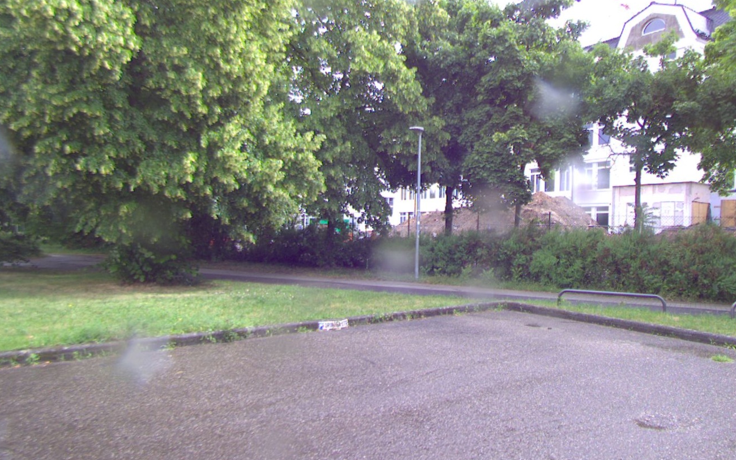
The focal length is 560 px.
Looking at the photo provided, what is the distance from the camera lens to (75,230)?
12.4m

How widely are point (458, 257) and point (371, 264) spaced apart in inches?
157

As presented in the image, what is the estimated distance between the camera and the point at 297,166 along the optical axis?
14.4m

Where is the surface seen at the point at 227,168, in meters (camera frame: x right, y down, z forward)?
(-2.94, -1.26, 12.20)

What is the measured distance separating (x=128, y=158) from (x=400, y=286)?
284 inches

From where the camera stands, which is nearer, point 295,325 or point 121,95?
point 295,325

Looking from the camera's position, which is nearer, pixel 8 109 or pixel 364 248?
pixel 8 109

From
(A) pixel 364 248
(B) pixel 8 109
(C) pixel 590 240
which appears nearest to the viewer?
(B) pixel 8 109

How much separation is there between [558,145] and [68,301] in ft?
42.5

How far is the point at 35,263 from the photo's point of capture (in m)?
22.3

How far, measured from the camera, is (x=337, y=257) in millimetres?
21237

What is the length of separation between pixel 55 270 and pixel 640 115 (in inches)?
760

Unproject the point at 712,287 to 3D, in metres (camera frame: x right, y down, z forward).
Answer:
(8.41, 1.34, 13.08)

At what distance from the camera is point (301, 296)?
38.5 ft

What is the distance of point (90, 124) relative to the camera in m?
11.5

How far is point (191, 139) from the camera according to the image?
12.4 m

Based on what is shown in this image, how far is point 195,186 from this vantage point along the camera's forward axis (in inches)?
485

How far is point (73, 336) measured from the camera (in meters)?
7.08

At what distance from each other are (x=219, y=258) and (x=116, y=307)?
52.8 ft

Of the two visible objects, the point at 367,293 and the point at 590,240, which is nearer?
the point at 367,293

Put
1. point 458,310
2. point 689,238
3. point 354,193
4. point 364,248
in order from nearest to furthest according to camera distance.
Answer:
point 458,310
point 689,238
point 354,193
point 364,248

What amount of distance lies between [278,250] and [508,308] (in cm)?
1445

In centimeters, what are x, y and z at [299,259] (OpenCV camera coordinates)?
(-286, 121, 2398)
